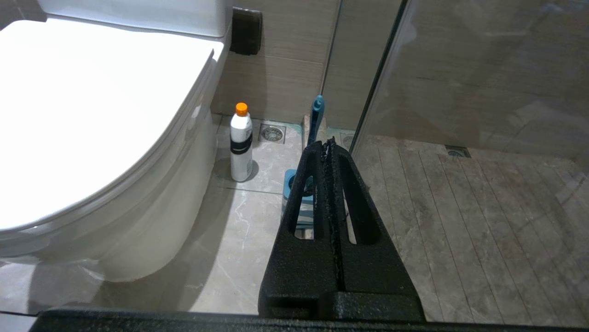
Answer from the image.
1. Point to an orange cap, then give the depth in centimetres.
x=242, y=109, 74.0 centimetres
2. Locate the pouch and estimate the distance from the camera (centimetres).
I'd need a view that shows the pouch, and this one doesn't.
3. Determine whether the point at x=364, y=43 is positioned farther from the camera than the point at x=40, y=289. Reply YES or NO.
YES
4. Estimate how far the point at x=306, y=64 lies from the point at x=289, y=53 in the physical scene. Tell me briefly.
Looks like 6.5 centimetres.
